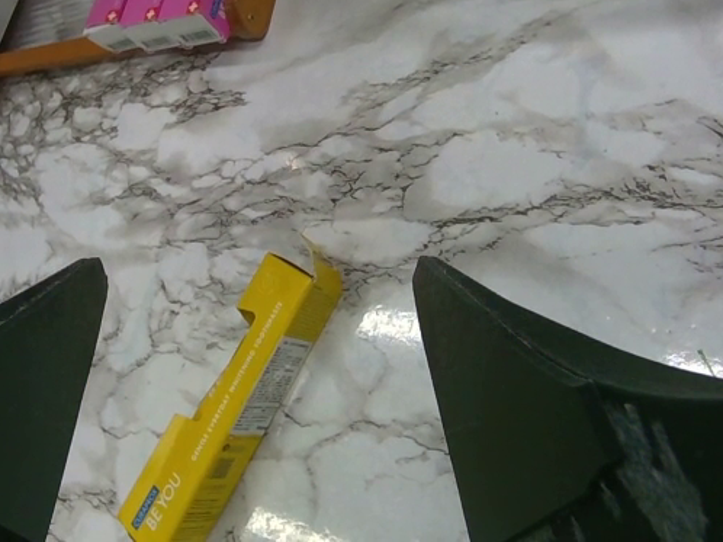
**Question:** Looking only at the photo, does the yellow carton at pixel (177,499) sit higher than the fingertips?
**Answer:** No.

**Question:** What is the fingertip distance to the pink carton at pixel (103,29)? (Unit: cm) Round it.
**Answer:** Approx. 32 cm.

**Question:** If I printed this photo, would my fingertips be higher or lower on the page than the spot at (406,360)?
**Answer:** Higher.

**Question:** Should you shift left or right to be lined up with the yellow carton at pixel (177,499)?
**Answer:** Left.

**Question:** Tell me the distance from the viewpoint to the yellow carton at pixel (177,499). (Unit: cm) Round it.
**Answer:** Approx. 27 cm.

